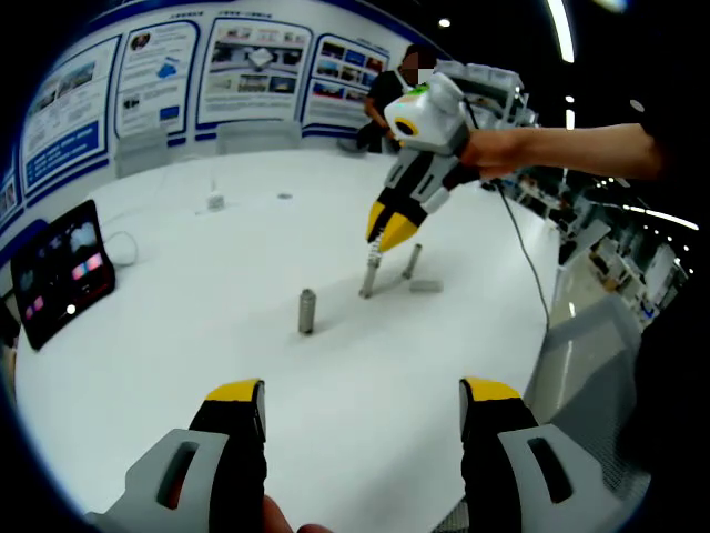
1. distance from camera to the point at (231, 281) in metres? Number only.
0.275
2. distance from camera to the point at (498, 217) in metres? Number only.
0.830
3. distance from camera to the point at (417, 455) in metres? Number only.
0.155
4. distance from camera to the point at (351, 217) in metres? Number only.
0.491
